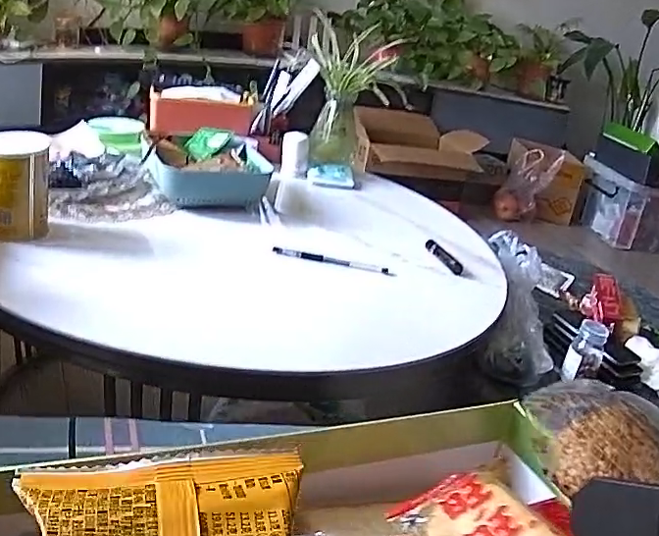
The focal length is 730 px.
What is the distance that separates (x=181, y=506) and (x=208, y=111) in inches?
43.64

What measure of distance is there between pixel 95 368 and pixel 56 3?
1914 millimetres

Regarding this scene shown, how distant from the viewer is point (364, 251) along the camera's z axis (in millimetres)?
957

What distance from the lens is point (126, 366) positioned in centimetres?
64.4

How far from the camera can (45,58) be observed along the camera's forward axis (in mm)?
2046

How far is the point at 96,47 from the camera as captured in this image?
2.185 meters

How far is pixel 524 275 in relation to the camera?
1102 millimetres

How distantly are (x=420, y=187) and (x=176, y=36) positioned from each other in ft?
2.939

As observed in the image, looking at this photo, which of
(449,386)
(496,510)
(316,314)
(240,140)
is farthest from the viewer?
(240,140)

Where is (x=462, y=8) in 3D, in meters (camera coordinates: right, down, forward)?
(0.547, -1.002, 2.710)

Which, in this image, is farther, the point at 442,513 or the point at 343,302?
the point at 343,302

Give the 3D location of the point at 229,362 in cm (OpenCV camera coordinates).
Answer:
(-8.9, 8.5, 65.5)

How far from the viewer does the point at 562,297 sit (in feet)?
3.692

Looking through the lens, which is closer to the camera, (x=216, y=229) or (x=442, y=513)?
(x=442, y=513)

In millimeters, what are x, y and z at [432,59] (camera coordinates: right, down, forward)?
(395, -753, 2589)

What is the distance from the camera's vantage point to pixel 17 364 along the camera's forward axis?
114.6cm

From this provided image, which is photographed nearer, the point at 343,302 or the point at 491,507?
the point at 491,507

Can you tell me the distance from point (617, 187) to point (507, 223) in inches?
19.91

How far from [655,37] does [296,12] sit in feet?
5.668

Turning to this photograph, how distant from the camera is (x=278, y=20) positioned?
234.8cm

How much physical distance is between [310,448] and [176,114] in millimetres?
961

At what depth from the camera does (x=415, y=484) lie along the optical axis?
0.351 meters

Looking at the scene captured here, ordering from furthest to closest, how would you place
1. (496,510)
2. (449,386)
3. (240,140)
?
(240,140)
(449,386)
(496,510)
